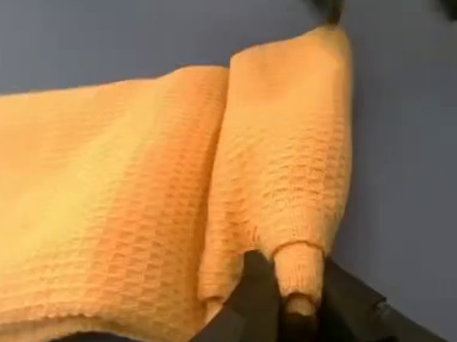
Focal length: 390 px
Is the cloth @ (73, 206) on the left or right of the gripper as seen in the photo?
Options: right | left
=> left
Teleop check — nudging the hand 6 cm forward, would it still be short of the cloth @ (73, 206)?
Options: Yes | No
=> No
